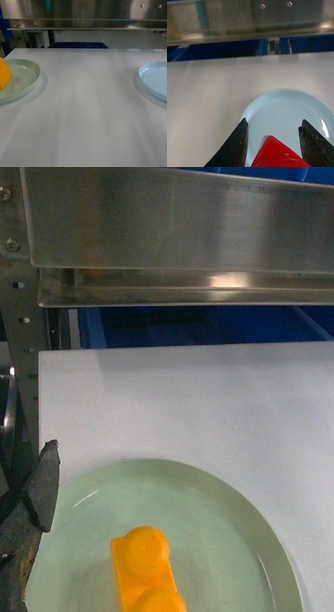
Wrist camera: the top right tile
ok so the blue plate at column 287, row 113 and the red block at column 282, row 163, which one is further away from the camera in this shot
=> the blue plate
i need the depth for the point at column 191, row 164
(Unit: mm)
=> 285 millimeters
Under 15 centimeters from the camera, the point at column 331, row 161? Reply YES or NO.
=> YES
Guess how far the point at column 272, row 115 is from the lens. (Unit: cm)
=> 32.1 centimeters
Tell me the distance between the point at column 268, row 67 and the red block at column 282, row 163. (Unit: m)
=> 0.380 meters
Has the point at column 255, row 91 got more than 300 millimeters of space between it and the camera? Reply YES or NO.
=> YES
